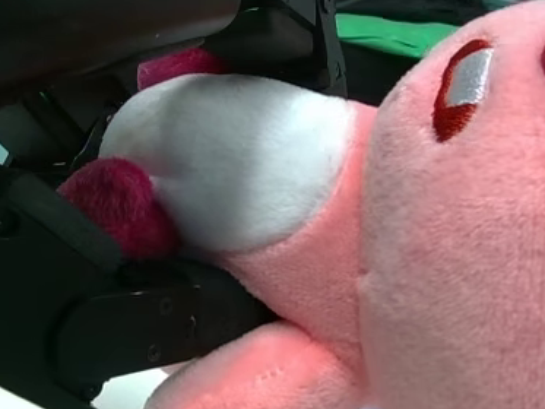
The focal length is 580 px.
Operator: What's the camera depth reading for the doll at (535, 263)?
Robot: 3.0 in.
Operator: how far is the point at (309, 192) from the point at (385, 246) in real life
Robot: 0.7 in.
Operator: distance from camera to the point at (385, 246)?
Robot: 3.7 in.
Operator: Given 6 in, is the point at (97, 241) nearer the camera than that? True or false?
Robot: True.
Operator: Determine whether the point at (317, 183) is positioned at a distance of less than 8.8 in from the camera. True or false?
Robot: True.
